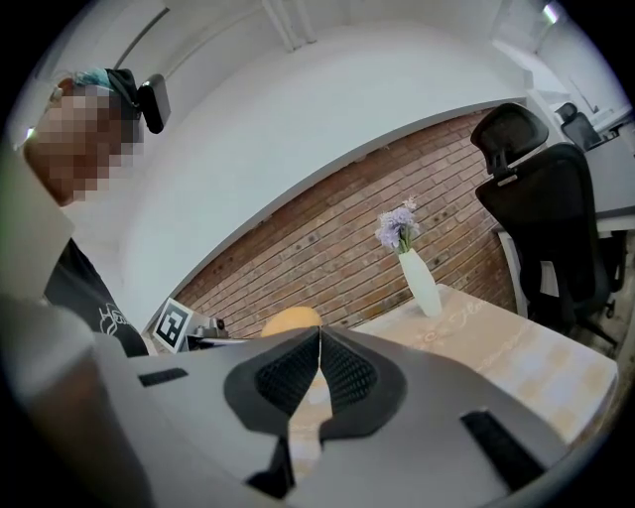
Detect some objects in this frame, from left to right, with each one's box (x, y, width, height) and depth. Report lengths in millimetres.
1. yellow round object: [261, 307, 61, 30], 187 mm
2. purple flower: [375, 197, 45, 56], 371 mm
3. white vase: [399, 249, 43, 69], 373 mm

